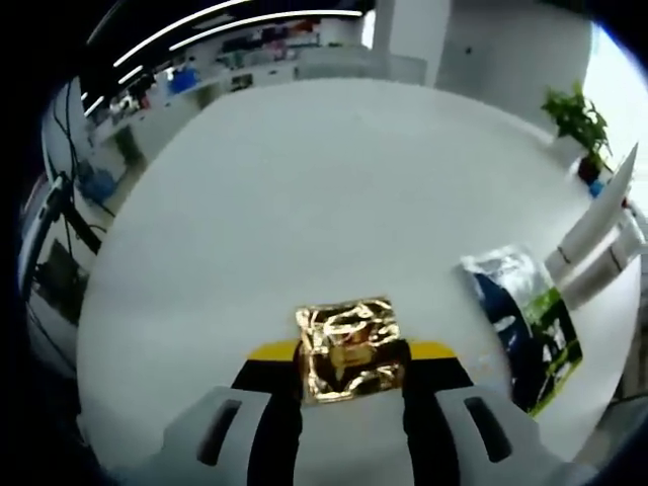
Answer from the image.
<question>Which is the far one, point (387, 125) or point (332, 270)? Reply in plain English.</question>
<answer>Point (387, 125) lies farther out.</answer>
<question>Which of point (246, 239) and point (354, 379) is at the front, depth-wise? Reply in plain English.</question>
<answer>Point (354, 379) is closer.</answer>
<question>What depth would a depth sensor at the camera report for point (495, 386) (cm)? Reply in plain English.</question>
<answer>Its depth is about 10.1cm.</answer>
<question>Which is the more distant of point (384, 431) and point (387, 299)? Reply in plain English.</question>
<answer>I'd go with point (387, 299).</answer>
